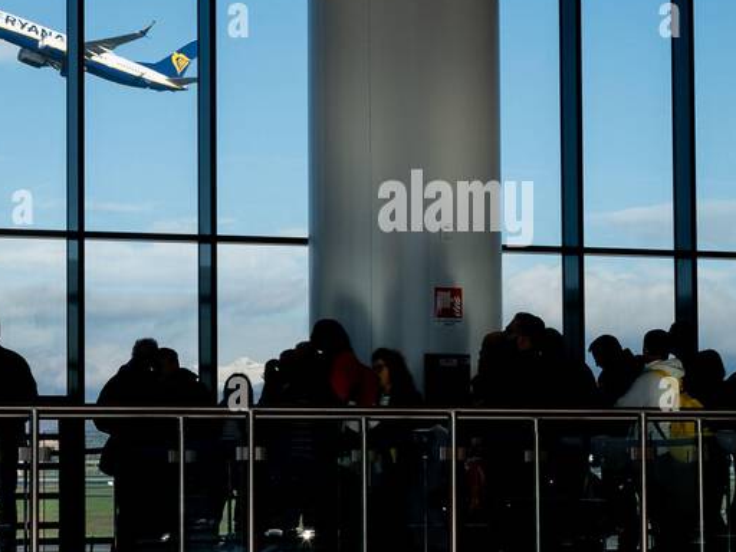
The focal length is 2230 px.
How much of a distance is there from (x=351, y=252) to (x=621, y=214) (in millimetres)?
5475

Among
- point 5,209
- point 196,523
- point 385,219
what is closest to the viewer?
point 196,523

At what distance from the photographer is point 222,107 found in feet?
64.6

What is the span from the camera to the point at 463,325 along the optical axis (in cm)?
1613

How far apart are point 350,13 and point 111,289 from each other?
4.44 metres

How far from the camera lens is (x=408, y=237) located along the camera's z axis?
16095 mm

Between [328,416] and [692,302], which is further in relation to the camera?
[692,302]

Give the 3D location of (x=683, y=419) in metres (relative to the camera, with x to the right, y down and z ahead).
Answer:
(1.78, 0.81, 12.53)

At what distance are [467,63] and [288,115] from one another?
4160mm

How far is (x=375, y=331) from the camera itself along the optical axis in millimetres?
16135

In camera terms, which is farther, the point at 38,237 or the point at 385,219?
the point at 38,237

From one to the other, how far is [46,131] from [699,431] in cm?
821

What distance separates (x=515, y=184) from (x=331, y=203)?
4698mm

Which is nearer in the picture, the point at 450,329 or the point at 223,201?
the point at 450,329

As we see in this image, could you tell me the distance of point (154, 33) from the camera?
19.4 m

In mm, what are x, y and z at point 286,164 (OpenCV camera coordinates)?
(-724, -995, 19950)

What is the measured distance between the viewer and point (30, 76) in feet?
62.3

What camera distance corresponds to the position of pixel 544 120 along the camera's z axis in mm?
20764

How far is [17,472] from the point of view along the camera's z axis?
11.6 metres

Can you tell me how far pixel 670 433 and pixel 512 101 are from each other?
852cm

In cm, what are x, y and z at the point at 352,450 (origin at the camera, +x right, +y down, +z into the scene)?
(-8, 96, 1220)

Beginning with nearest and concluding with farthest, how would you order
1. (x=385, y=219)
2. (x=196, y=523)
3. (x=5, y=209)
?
1. (x=196, y=523)
2. (x=385, y=219)
3. (x=5, y=209)

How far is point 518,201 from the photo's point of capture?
20.7m
